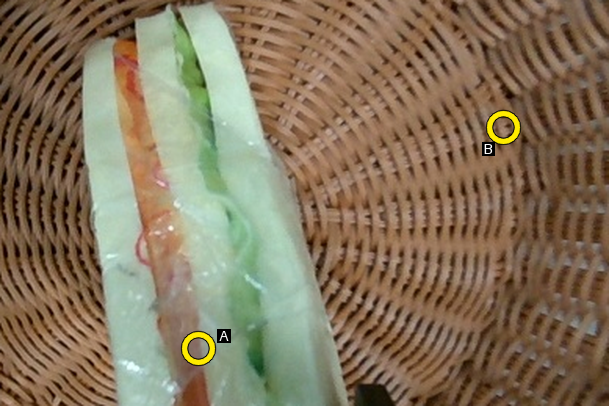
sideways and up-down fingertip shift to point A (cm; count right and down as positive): [0.6, -2.2]
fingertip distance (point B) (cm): 14.2
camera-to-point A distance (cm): 13.8
